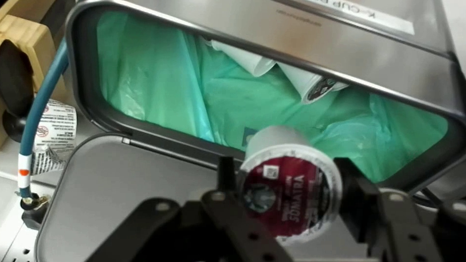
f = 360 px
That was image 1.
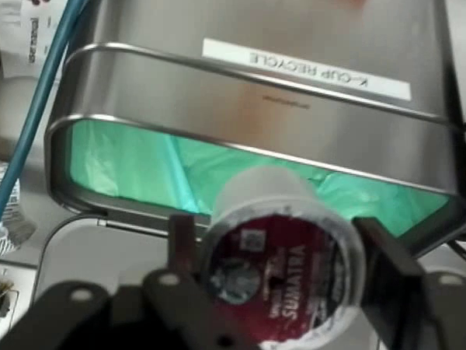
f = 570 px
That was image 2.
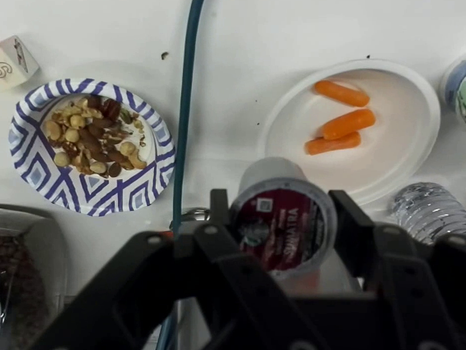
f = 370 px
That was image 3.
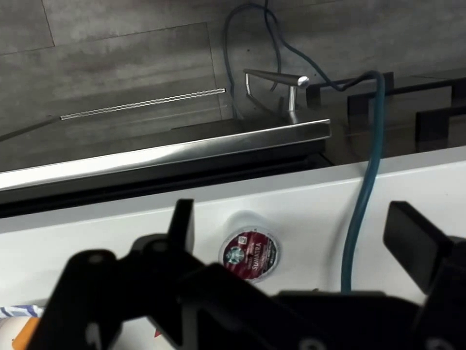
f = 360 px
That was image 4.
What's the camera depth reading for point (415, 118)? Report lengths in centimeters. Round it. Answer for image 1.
25 centimeters
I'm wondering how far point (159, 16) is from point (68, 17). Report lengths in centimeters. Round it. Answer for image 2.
5 centimeters
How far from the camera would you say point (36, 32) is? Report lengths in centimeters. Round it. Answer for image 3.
29 centimeters
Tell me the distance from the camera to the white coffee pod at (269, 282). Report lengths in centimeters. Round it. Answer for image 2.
16 centimeters
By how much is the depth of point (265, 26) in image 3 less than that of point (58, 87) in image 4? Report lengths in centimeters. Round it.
82 centimeters
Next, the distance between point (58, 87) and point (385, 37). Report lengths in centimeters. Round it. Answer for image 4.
102 centimeters
